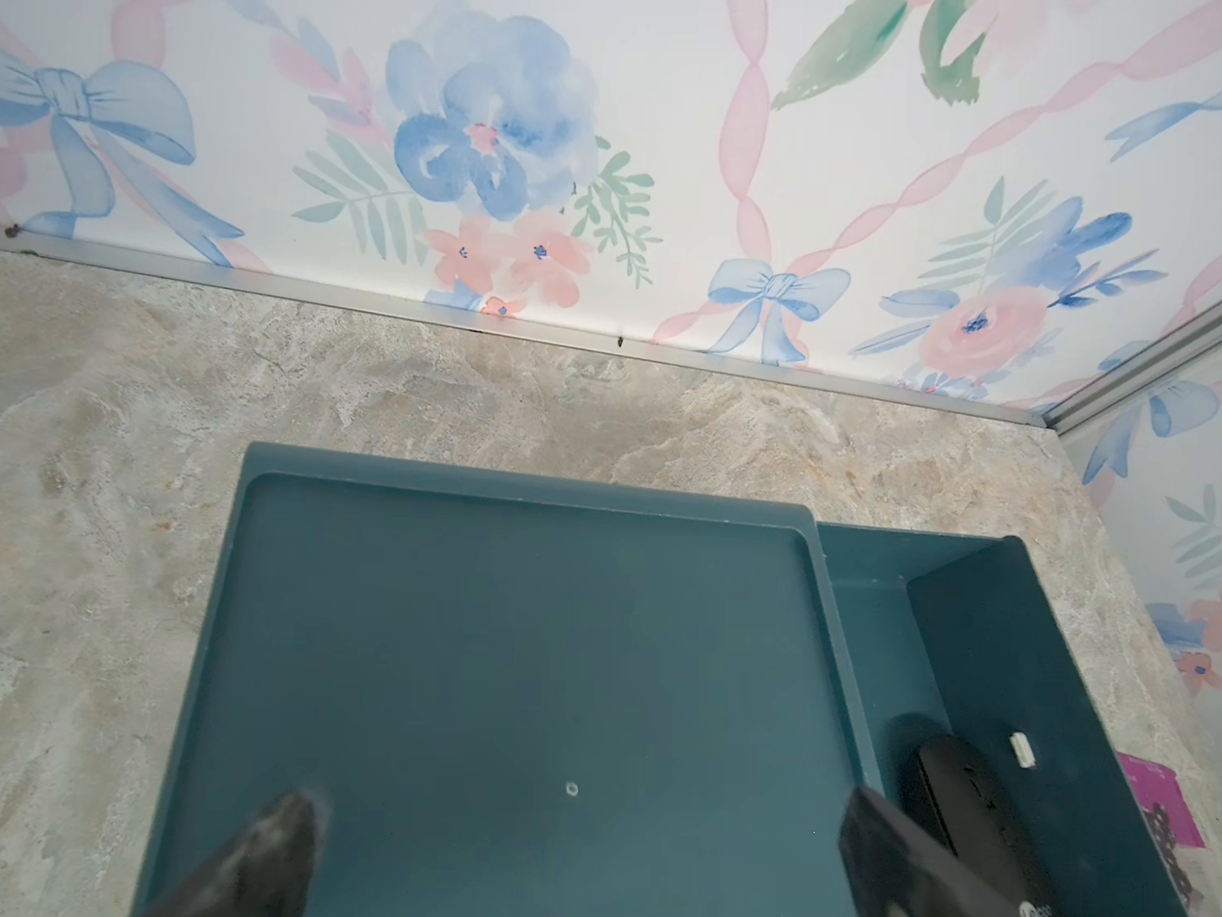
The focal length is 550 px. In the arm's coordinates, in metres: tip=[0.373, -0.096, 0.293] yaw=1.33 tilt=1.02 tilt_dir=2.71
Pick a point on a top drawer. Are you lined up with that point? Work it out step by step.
Top drawer: pixel (1012, 662)
Where the gripper would land, going straight down: (520, 819)
Gap right in the image ≈ 0.247 m
Gap up in the image ≈ 0.066 m
Image right, in the arm's axes = (cos(yaw), sin(yaw)) = (cos(1.33), sin(1.33)) = (0.238, 0.971)
Image up, in the arm's axes = (-sin(yaw), cos(yaw)) = (-0.971, 0.238)
Move = gap right × image right + gap up × image up = 0.247 × (0.238, 0.971) + 0.066 × (-0.971, 0.238) = (-0.005, 0.256) m
Target = tip + move = (0.373, -0.096) + (-0.005, 0.256) = (0.368, 0.160) m
Distance to move = √((-0.005)² + 0.256²) = 0.256 m
Lined up (within 0.02 m)? 0.256 ≥ 0.02, so no
